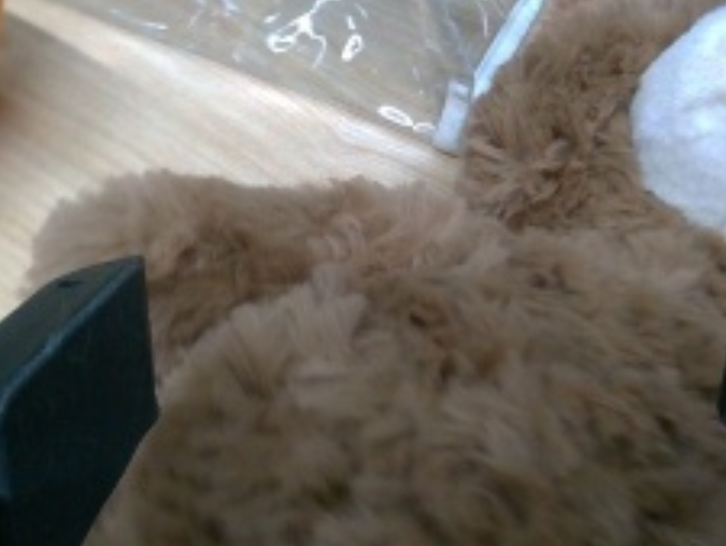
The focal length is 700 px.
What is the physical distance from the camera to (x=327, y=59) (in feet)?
0.98

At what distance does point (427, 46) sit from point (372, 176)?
78mm

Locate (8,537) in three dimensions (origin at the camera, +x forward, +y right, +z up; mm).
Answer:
(64, -32, -24)

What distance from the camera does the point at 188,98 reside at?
0.943 feet

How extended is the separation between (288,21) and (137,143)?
0.09 m

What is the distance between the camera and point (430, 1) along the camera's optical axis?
1.054ft

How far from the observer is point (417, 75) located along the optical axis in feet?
0.96

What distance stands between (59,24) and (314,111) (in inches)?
5.11

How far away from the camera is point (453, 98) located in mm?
285

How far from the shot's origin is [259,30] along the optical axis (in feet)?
1.02

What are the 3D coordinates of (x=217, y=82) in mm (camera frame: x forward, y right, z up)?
(292, -60, 80)

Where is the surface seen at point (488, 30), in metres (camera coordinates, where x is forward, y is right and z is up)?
(0.309, 0.056, 0.107)

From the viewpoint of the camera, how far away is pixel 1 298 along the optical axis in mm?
234

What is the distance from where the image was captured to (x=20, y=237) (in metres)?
0.25

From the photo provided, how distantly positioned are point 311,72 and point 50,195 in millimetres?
115

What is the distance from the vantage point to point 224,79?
0.964ft
